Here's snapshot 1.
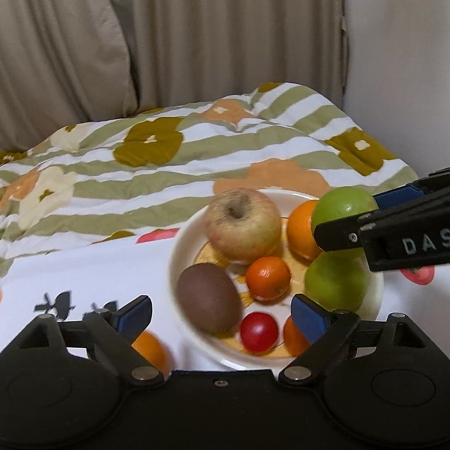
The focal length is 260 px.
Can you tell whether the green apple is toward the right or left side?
right
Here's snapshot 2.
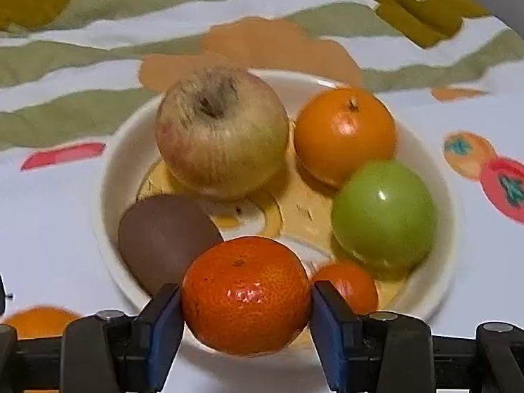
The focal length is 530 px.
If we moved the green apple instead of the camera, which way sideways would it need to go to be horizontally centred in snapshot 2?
left
